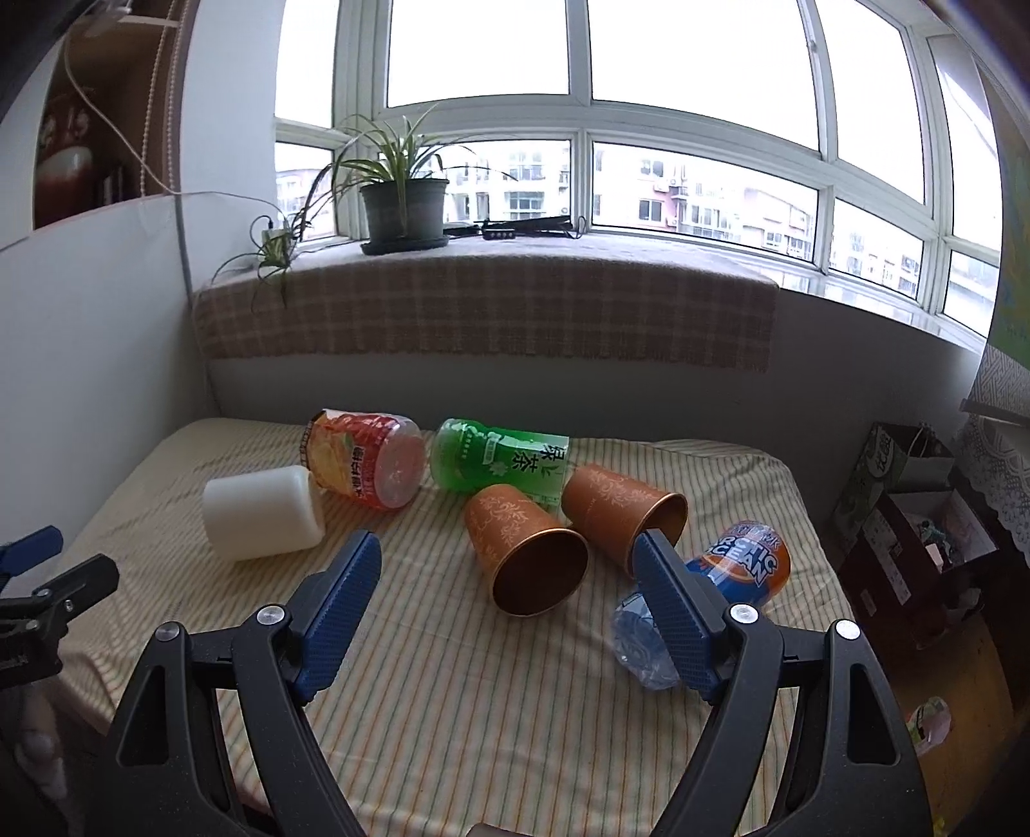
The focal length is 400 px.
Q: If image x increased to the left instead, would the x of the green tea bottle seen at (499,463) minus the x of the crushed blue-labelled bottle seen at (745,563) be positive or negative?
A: Positive.
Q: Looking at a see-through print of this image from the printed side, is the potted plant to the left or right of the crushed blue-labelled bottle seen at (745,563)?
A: Left.
